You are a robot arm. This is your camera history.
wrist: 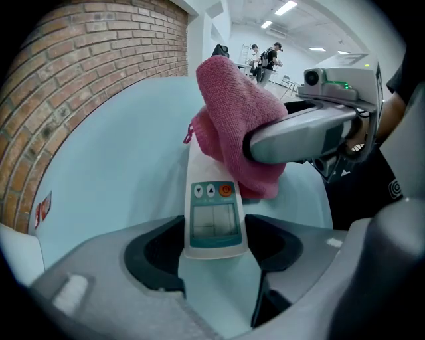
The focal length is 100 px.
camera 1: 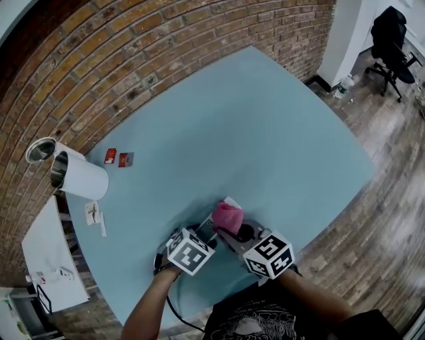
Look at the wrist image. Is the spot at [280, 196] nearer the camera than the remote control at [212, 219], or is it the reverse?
remote control at [212, 219]
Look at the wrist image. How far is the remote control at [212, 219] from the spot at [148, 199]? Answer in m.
0.079
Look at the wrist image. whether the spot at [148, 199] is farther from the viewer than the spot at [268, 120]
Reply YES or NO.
YES
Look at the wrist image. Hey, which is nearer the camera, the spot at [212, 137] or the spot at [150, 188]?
spot at [212, 137]
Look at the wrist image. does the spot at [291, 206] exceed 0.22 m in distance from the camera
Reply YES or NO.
NO
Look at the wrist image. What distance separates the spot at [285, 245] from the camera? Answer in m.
0.040
